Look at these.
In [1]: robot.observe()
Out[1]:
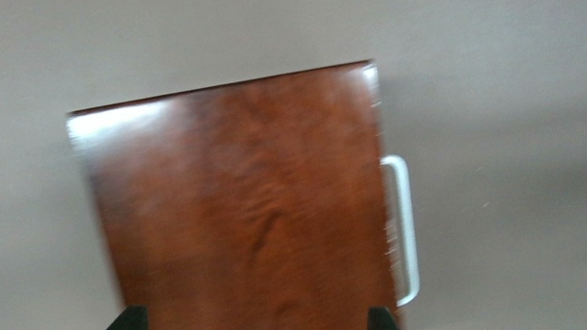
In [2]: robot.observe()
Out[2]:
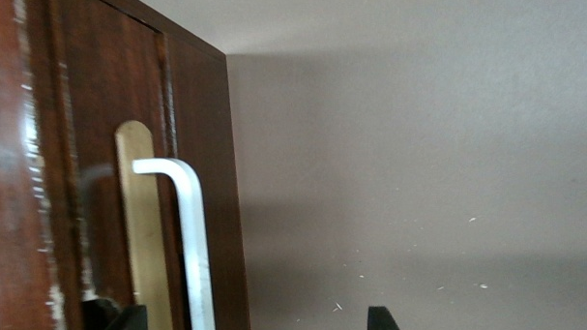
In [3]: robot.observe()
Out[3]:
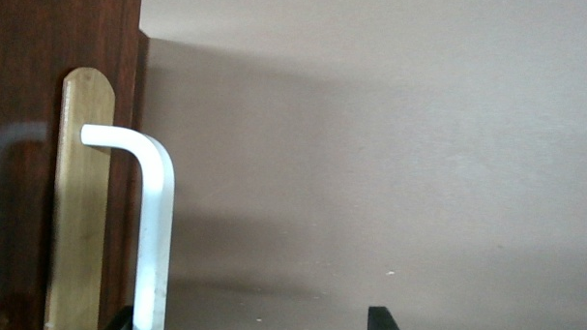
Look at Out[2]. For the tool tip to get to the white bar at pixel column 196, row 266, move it 3 cm to the left, 2 cm up and 3 cm forward.
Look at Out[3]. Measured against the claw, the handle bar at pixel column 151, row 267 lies left.
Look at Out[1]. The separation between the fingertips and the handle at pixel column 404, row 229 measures 44 cm.
